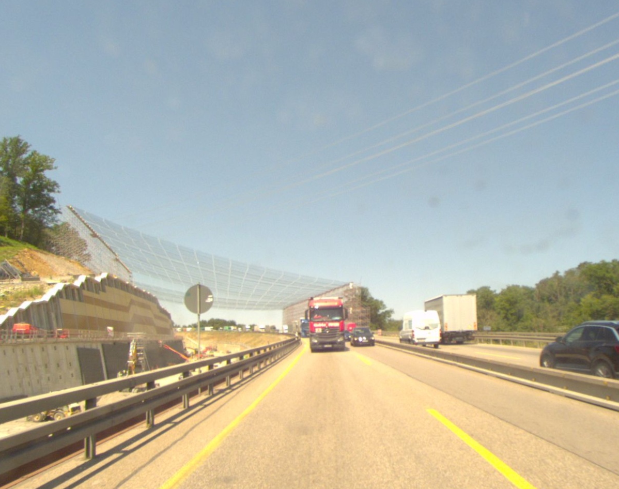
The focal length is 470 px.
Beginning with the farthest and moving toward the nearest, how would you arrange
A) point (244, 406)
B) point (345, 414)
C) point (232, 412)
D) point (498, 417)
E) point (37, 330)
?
point (37, 330) → point (244, 406) → point (232, 412) → point (345, 414) → point (498, 417)

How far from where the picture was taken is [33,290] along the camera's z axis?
7031 centimetres

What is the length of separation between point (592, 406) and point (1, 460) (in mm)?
8846

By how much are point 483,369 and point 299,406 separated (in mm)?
7104

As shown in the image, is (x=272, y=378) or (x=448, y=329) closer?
(x=272, y=378)

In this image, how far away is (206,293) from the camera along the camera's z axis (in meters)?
12.1

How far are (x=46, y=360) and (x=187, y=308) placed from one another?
59.0m

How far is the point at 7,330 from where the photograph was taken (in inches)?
2017

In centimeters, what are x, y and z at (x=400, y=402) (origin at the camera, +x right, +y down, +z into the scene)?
(203, 344, 973)

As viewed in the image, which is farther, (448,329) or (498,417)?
(448,329)

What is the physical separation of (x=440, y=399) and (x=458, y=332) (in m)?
25.7

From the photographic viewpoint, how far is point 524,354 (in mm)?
22435

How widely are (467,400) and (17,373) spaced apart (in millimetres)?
56778

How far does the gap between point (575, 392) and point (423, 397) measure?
3.15 m

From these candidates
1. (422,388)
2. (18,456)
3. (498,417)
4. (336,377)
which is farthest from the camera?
(336,377)

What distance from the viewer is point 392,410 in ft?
29.4

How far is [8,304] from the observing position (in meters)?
65.3

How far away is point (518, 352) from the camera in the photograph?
2364 cm

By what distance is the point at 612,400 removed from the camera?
7496mm

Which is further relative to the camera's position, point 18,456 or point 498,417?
point 498,417

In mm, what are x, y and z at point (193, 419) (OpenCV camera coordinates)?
(-2263, 3457, 8964)

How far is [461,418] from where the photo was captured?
25.8ft

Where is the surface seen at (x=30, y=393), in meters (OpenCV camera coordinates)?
(-32.28, 17.52, 54.29)
